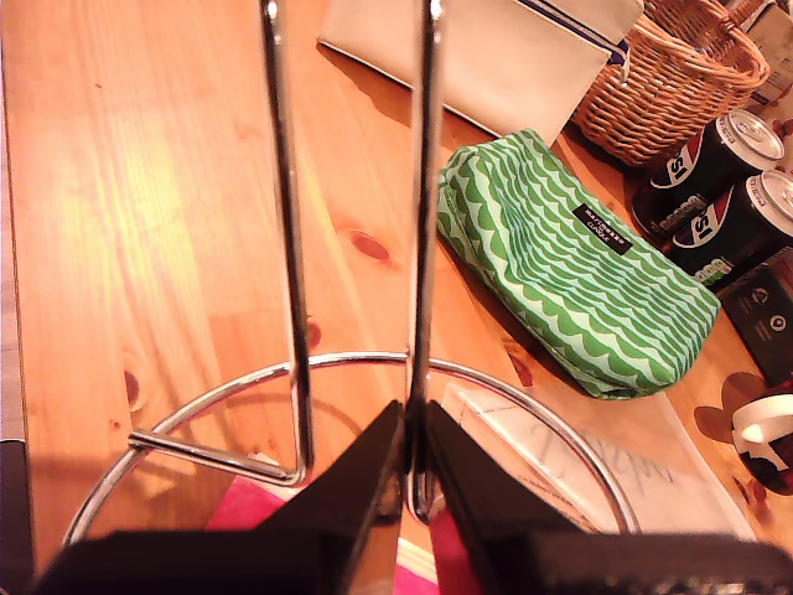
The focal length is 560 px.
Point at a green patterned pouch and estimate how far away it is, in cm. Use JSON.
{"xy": [617, 315], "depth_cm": 37.0}
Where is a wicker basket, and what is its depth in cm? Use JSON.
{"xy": [698, 68], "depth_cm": 46.0}
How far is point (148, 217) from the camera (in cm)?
33.0
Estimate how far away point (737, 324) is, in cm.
48.6
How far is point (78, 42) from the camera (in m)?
0.38
